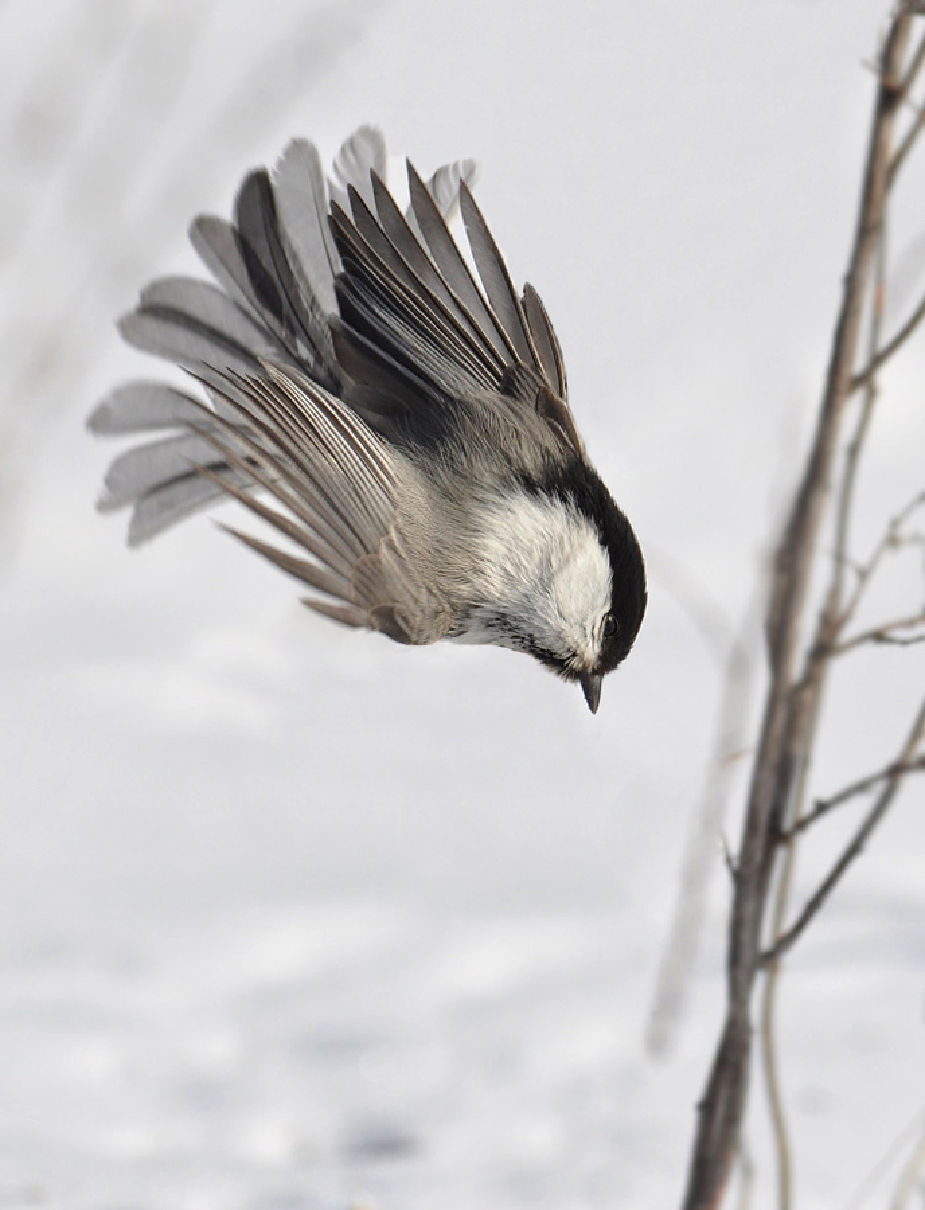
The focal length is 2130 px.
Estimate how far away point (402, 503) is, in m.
0.355
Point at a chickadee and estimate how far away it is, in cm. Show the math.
Position in the image: (381, 417)
Edge pixels: (191, 227), (623, 659)
Size in the image = sqrt((623 - 191)**2 + (659 - 227)**2) = 611 px
Physical size ~ 10.5 cm
Depth = focal length * physical size / size in the image = 2130 * 10.5 / 611 = 36.6 cm
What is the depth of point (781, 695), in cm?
45.1
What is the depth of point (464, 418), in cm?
36.9
